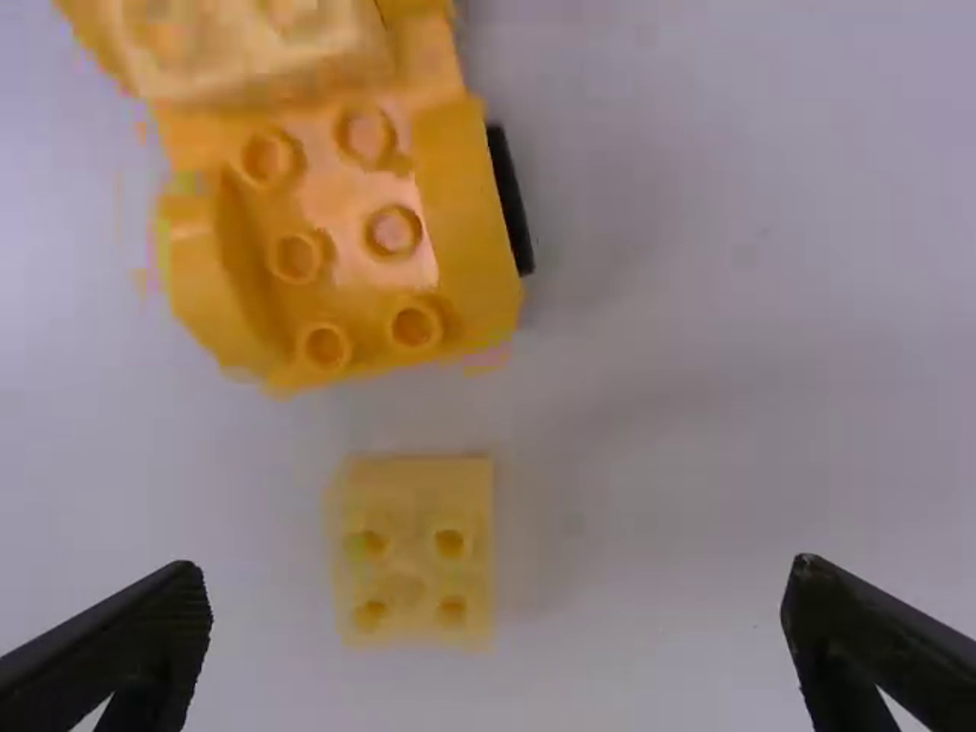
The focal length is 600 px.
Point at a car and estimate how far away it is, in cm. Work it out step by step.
Location: (343, 260)
Edges: (161, 199), (486, 128)
Span in the image = sqrt((486 - 161)^2 + (199 - 128)^2) = 333 px
Physical span ≈ 5.3 cm
Depth = focal length * physical span / span in the image = 600 * 5.3 / 333 = 9.5 cm
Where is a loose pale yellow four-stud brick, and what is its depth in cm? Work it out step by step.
Location: (414, 551)
Edges: (410, 456), (410, 641)
Span in the image = 641 - 456 = 185 px
Physical span ≈ 3.9 cm
Depth = focal length * physical span / span in the image = 600 * 3.9 / 185 = 12.6 cm
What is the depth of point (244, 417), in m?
0.137
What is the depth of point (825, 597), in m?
0.083
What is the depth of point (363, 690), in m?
0.161
